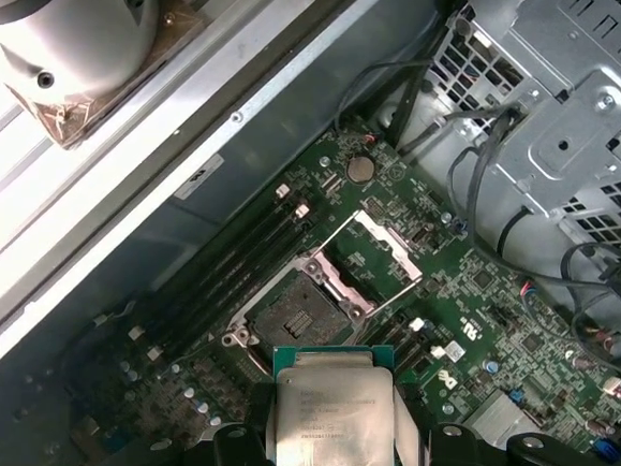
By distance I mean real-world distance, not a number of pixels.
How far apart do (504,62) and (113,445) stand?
37.0 cm

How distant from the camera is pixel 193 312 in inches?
12.55

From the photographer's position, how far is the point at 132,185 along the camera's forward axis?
17.5 cm

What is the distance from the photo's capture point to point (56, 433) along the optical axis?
0.835 feet

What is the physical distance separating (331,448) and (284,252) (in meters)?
0.18

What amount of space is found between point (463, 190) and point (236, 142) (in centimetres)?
19.9

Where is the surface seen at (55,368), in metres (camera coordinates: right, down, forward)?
(-0.164, 0.087, 0.270)

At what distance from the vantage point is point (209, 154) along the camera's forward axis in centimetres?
17.8

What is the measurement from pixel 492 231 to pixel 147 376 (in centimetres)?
28.6

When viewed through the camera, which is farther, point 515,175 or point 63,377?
point 63,377

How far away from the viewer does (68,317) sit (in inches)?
9.27

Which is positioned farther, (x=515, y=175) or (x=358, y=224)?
(x=358, y=224)

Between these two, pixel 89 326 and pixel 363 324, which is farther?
pixel 363 324

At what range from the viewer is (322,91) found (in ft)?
0.83

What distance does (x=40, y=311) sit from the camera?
174mm

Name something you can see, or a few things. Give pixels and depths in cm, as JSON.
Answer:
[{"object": "cpu", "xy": [334, 426], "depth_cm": 15.6}]

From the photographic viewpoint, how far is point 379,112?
1.129 feet

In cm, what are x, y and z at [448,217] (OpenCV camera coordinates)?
(10.4, -1.2, 32.0)
